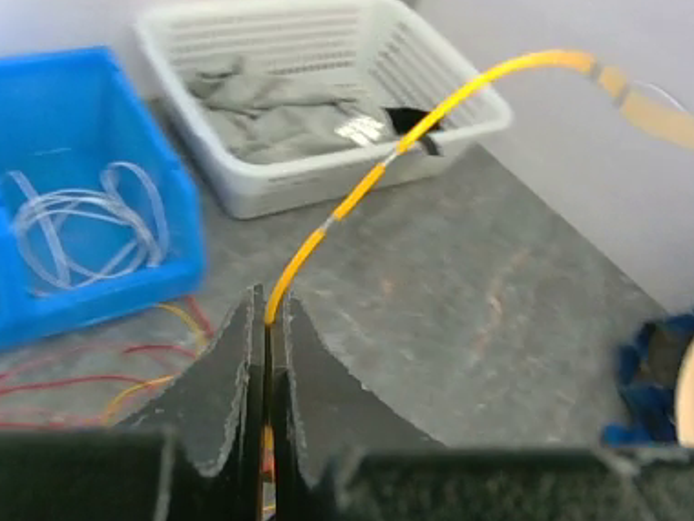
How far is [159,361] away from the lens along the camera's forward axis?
0.578 meters

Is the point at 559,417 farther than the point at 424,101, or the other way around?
the point at 424,101

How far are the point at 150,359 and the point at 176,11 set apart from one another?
0.383 m

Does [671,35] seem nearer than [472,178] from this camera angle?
Yes

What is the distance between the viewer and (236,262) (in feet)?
2.195

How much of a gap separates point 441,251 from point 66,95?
40.5 centimetres

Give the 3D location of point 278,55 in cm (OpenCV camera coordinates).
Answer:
(-8.3, -24.6, 84.3)

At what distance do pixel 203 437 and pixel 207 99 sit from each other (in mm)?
691

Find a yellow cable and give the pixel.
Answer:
(389, 163)

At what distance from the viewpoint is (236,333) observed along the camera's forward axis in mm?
116

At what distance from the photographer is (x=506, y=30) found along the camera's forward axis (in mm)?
876

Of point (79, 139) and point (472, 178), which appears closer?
point (79, 139)

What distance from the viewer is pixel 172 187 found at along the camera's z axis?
0.577 meters

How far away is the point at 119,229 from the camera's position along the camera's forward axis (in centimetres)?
64.8

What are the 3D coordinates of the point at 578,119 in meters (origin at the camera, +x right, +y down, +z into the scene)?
(0.265, -0.163, 0.844)

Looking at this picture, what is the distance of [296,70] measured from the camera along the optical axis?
2.864 ft

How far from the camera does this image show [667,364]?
0.672 meters
